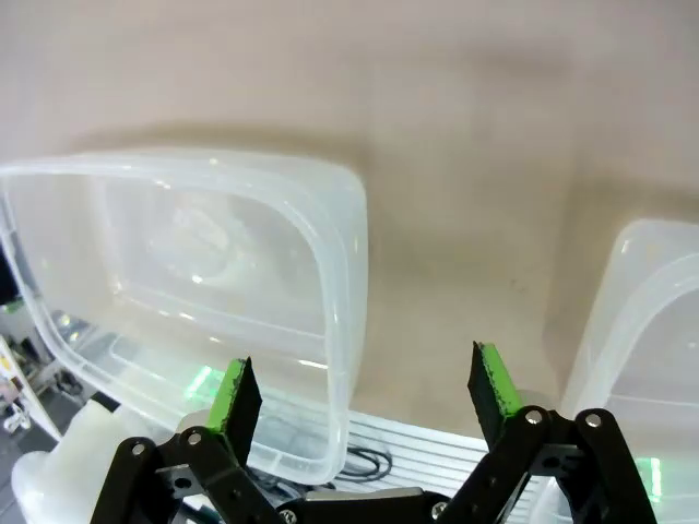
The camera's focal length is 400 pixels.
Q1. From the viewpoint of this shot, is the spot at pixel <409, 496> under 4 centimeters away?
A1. No.

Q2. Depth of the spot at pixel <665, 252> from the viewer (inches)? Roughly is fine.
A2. Depth: 7 inches.

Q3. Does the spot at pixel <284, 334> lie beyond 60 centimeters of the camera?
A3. No.

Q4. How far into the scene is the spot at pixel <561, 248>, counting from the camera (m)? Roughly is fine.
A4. It's roughly 0.21 meters from the lens.

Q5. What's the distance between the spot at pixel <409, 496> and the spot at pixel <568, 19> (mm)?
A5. I'd say 212 millimeters.

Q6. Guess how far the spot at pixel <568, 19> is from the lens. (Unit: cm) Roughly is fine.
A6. Its depth is about 15 centimeters.

